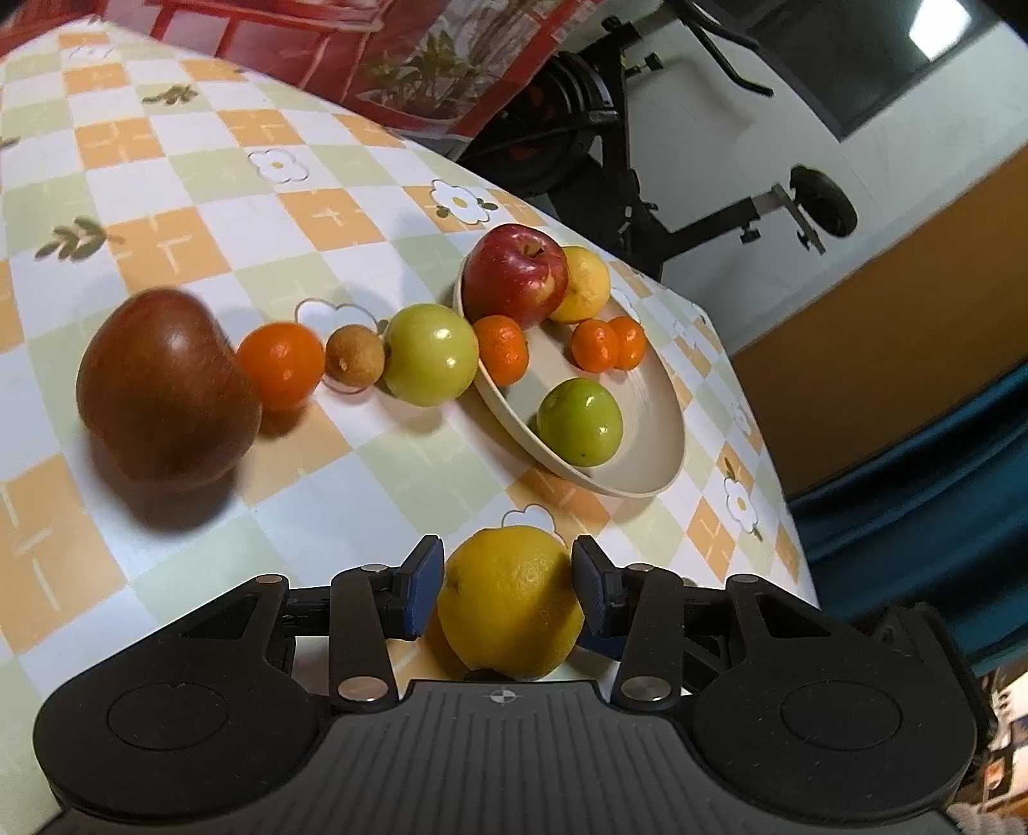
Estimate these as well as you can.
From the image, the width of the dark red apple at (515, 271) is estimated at 2 inches.
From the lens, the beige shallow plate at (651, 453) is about 13 inches away.
